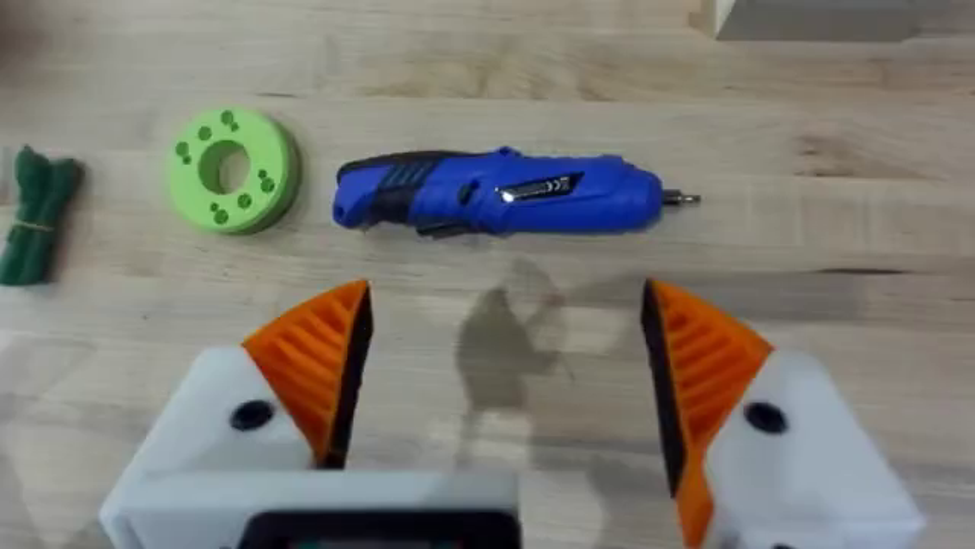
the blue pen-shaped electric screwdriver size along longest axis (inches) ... 7.8
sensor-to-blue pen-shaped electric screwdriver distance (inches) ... 13.3
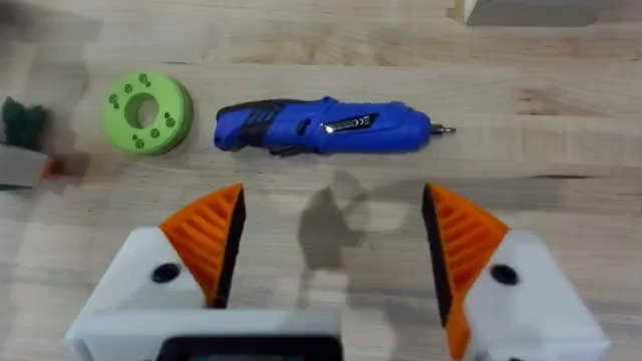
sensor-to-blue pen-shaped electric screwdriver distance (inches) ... 13.3
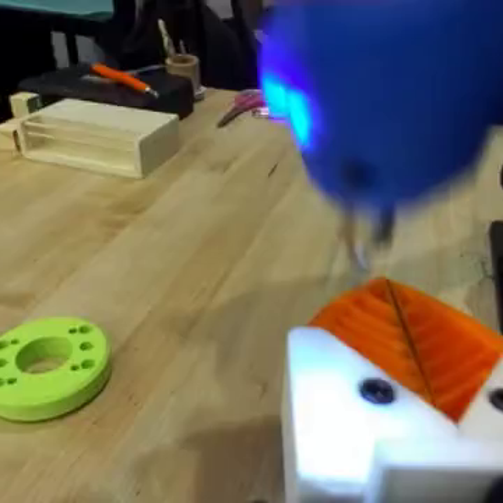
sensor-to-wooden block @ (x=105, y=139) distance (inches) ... 25.6
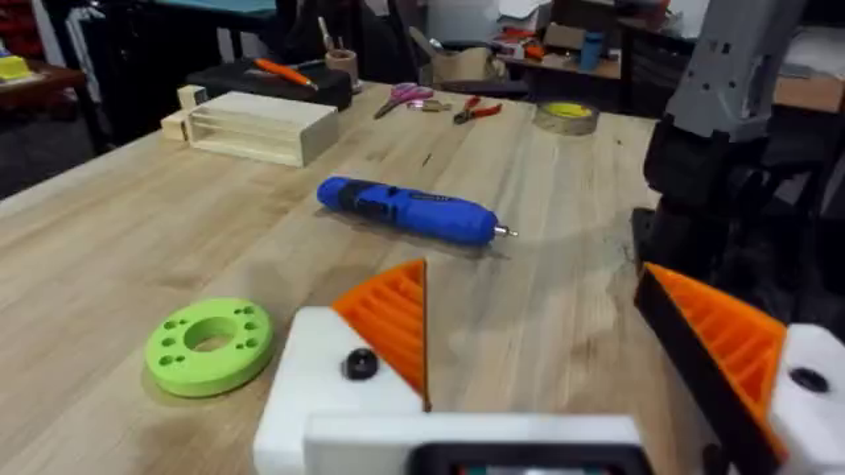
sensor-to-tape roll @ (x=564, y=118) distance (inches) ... 31.3
